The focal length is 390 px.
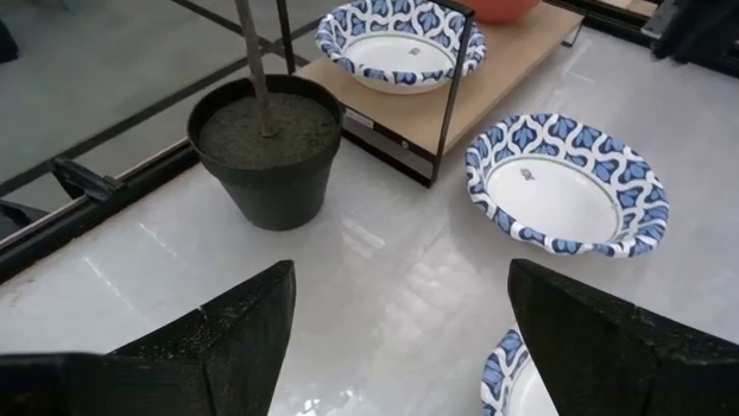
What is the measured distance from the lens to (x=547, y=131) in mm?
414

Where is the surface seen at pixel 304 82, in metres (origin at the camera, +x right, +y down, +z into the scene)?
(-0.058, -0.111, 0.342)

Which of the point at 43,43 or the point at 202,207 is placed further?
the point at 43,43

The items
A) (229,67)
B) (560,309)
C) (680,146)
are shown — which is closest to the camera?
(560,309)

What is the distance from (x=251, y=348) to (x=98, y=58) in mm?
2456

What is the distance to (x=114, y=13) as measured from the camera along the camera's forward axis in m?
2.244

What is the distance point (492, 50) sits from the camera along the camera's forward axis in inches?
19.75

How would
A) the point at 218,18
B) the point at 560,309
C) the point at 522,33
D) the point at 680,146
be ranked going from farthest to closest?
the point at 218,18
the point at 522,33
the point at 680,146
the point at 560,309

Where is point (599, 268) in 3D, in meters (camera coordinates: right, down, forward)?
(0.214, 0.056, 0.357)

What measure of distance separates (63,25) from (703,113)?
111.41 inches

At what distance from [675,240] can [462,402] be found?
0.281 metres

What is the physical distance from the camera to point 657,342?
6.0cm

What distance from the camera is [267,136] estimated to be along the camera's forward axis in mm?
313

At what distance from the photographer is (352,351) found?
298 millimetres

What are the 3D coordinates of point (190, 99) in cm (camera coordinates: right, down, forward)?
(-83.7, -50.8, 179.0)

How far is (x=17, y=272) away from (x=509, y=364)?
39.9cm

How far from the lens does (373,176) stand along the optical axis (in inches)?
16.29

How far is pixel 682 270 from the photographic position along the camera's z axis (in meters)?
0.360

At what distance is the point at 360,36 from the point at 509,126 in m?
0.192

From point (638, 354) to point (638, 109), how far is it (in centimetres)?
57.7

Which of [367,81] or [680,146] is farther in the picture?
[680,146]

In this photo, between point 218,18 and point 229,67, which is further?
point 218,18

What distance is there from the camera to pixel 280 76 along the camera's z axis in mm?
342
